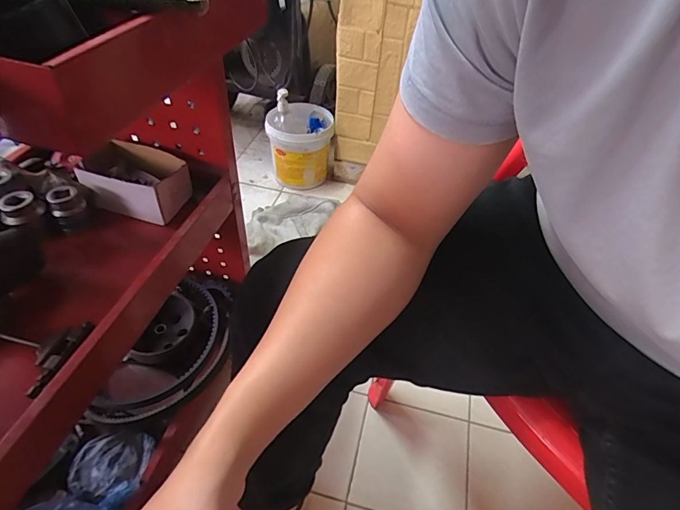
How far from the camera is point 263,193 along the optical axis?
129.5 centimetres

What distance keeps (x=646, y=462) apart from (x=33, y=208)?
719mm

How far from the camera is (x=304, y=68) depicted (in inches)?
49.16

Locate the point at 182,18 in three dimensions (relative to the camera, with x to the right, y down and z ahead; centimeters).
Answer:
(-11.0, -16.6, 30.0)

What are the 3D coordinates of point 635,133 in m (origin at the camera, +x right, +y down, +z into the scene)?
(0.143, -0.059, 0.206)

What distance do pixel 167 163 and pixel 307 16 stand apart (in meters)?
0.76

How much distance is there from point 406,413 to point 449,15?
0.74 m

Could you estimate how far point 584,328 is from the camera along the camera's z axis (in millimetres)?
370

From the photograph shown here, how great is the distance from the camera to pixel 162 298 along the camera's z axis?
539mm

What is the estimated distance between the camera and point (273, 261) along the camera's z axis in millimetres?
431

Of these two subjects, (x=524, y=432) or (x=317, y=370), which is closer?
(x=317, y=370)

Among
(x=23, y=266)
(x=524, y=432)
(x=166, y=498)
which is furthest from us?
(x=23, y=266)

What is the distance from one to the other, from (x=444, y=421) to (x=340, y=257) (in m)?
0.62

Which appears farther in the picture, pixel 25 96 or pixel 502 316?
pixel 502 316

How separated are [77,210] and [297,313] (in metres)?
0.45

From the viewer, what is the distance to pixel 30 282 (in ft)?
1.74

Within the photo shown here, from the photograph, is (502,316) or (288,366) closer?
(288,366)

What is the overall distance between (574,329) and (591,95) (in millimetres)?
237

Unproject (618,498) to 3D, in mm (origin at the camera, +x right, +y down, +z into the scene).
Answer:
(209, 182, 319)

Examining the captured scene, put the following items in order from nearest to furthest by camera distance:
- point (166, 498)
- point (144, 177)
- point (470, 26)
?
point (470, 26) < point (166, 498) < point (144, 177)

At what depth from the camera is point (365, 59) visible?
1.06 m

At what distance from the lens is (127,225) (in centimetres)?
64.2

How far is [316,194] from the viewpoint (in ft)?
4.17
